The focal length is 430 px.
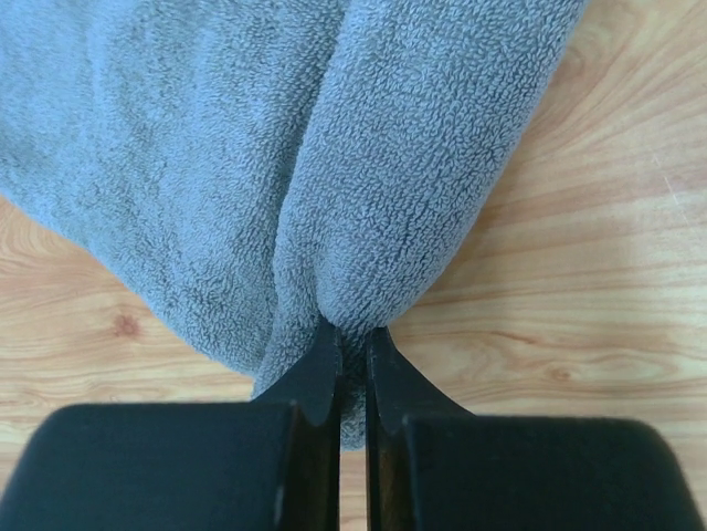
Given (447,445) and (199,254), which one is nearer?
(447,445)

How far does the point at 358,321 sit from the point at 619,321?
0.077 metres

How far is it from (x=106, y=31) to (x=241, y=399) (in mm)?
149

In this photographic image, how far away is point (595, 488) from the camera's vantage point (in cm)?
3.0

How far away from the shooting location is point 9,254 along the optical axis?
223 mm

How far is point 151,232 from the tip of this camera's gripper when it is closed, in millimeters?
82

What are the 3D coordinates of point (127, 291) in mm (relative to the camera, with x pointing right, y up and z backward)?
(-107, -10, -197)

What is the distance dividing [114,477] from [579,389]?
0.450 feet

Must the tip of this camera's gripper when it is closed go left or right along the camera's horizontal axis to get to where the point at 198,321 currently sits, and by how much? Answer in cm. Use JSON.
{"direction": "left", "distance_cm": 5.5}

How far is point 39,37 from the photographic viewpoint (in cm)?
16.9

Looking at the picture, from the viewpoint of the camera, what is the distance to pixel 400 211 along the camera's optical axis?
110 mm

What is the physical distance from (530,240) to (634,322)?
3.8 cm

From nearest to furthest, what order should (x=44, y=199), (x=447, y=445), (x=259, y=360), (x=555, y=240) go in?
(x=447, y=445), (x=555, y=240), (x=259, y=360), (x=44, y=199)

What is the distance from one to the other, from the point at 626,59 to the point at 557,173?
3.3 centimetres

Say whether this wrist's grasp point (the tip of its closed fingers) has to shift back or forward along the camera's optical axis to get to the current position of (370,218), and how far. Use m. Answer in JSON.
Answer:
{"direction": "back", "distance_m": 0.037}

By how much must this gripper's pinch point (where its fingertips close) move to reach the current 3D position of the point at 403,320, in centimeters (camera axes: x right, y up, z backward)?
(1.6, 0.2, -0.2)

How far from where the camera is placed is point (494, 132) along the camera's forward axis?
0.345 feet

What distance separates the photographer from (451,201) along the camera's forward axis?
0.110 meters

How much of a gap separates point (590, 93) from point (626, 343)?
0.238 ft

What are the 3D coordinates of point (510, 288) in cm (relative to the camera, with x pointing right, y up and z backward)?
(4.7, -0.6, -13.6)

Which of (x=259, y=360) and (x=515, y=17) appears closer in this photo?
(x=515, y=17)

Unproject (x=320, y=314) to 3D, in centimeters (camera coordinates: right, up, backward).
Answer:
(-1.2, -1.3, -12.5)

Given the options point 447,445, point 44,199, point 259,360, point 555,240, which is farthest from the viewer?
point 44,199

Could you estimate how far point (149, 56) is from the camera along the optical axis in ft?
0.476

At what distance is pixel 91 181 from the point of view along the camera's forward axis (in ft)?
0.535

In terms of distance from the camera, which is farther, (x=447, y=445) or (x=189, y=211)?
(x=189, y=211)

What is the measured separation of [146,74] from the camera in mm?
147
